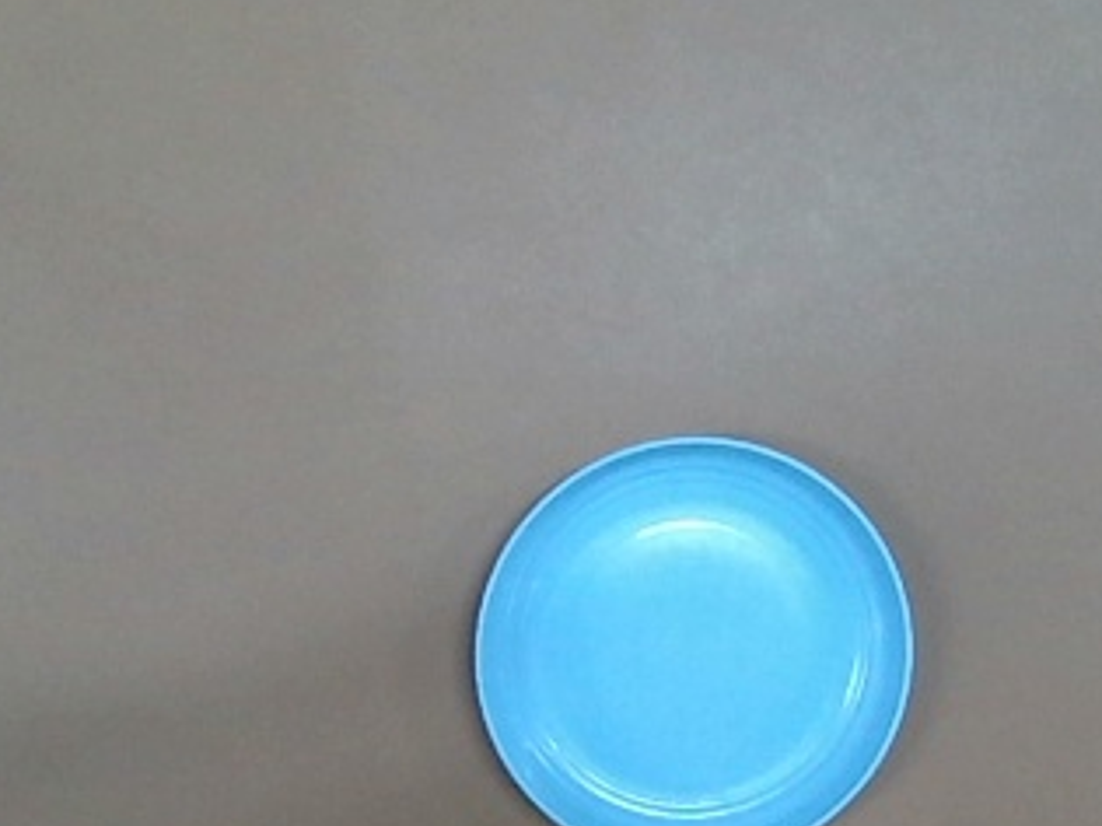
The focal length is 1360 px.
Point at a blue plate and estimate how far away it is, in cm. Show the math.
Pixel: (697, 652)
Edge pixels: (474, 652), (914, 652)
Span in pixels = 914 − 474 = 440 px
Real span ≈ 19.9 cm
Distance from the camera = focal length × real span ÷ span in pixels = 1360 × 19.9 ÷ 440 = 61.5 cm
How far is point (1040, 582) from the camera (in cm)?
63.5
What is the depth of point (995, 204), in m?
0.61
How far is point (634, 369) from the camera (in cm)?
61.5
